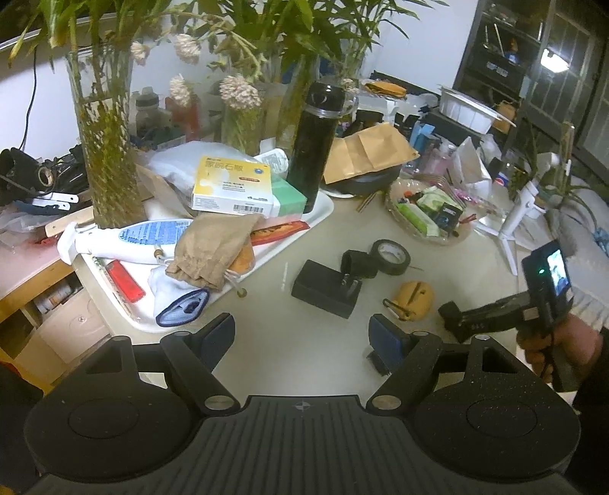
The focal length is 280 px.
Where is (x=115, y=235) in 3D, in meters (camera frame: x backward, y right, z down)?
(-0.328, -0.256, -0.025)

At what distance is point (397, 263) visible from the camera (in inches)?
18.54

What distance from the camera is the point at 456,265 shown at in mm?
513

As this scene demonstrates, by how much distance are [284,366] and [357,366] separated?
3.55 inches

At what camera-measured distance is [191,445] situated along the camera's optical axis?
0.04 m

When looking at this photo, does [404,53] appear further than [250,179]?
Yes

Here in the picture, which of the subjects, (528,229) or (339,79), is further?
(528,229)

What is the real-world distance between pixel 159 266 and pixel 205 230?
7.2 cm

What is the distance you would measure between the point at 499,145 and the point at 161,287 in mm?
1516

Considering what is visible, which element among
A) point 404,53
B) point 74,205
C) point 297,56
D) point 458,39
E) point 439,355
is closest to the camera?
point 439,355

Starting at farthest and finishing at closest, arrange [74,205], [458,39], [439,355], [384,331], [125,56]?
[458,39], [74,205], [125,56], [384,331], [439,355]

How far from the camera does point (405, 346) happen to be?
99 millimetres

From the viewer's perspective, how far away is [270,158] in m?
0.48

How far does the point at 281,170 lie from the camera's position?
489 mm

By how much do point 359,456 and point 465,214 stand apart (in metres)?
0.71

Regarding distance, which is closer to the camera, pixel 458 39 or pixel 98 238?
pixel 98 238

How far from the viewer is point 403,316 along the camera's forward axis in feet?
1.22

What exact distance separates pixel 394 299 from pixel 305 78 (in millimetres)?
518

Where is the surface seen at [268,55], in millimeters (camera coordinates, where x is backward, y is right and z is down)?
(-383, -54, -327)

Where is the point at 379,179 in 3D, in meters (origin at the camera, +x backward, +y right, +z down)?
(-0.568, 0.163, -0.156)

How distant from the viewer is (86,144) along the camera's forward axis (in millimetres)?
266

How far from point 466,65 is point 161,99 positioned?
135.3cm

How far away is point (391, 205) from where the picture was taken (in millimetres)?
581
